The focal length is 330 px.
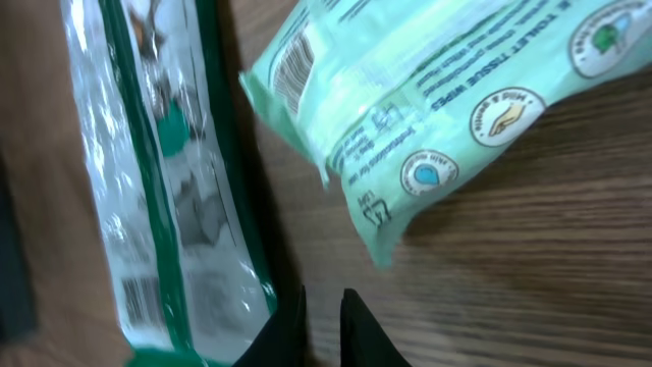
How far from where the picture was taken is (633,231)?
0.263ft

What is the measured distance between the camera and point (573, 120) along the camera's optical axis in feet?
0.27

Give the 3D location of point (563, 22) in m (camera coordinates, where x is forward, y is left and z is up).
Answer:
(0.061, -0.045, 0.030)

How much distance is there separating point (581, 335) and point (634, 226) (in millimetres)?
33

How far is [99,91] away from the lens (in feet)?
0.62

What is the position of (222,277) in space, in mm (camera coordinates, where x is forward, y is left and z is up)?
(152, 46, -44)

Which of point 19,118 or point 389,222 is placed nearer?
point 389,222

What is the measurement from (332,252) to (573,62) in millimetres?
96

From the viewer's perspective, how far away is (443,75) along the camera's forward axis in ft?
0.24

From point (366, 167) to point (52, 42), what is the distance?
0.959 ft

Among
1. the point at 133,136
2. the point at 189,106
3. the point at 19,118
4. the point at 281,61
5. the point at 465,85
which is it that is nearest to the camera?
the point at 465,85

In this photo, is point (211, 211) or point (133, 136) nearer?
point (211, 211)

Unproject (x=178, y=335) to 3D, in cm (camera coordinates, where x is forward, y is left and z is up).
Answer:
(17.8, 7.8, -8.3)

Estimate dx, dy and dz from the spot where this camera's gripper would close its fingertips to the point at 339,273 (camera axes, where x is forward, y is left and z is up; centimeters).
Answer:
(3.5, -0.7, -0.1)

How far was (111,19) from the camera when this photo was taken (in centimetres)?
17.4

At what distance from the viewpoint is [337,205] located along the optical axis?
12.6cm

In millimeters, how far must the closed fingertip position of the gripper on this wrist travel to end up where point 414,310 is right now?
39

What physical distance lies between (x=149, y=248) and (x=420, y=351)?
15.1 centimetres

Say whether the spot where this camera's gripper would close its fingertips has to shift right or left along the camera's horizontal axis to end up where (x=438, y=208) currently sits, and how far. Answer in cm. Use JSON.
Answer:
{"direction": "right", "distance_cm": 3.7}

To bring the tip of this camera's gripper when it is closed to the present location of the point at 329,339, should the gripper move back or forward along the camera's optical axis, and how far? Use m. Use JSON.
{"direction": "forward", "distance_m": 0.043}

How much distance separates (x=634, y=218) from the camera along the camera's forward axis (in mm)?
80

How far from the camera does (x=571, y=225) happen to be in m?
0.09

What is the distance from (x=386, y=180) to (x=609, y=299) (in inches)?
2.59

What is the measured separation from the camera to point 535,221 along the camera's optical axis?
9.1 centimetres

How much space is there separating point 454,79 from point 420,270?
0.215ft

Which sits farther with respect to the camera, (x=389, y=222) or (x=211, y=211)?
(x=211, y=211)

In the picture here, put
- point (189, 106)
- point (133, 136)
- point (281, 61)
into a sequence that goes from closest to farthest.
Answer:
point (281, 61), point (189, 106), point (133, 136)
